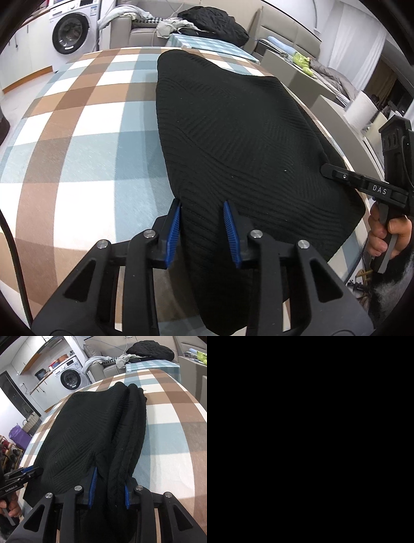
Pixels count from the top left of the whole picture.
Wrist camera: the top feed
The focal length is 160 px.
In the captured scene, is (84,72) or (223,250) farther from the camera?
(84,72)

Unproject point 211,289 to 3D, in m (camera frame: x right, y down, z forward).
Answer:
(0.007, 0.096, 0.092)

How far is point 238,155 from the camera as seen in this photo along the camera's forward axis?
0.170 m

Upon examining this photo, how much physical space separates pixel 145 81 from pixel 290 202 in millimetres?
319

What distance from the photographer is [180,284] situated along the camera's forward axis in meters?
0.106

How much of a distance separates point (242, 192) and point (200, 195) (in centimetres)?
4.2

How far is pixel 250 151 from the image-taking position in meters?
0.180

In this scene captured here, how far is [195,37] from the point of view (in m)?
1.190

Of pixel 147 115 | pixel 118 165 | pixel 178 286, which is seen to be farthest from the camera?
pixel 147 115

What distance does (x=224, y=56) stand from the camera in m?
0.523

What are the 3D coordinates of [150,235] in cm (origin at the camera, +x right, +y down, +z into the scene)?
(-2.7, 3.7, 7.4)

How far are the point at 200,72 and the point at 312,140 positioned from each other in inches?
9.15

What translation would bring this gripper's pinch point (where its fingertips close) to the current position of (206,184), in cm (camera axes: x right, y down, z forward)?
(0.4, -1.6, 0.5)

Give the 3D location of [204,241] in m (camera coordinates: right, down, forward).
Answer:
(0.001, 0.057, 0.106)

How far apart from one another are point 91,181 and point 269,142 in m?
0.221

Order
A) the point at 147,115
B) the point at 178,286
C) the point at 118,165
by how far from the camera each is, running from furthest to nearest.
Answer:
the point at 147,115, the point at 118,165, the point at 178,286

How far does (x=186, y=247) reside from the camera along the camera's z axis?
0.341 ft

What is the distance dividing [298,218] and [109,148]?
0.756 ft

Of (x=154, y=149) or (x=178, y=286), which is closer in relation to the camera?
(x=178, y=286)

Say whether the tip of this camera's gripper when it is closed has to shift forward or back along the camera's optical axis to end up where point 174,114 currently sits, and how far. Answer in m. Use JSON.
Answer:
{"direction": "forward", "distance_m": 0.044}

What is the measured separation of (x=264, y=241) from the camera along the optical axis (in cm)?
6.7

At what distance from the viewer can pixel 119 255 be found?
6.2 cm

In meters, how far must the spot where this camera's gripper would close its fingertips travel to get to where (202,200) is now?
0.008

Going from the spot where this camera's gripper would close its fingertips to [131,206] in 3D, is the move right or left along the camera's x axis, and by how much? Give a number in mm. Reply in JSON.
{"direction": "left", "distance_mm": 68}

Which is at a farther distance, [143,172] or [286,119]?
[286,119]

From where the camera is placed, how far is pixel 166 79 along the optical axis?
0.211 m
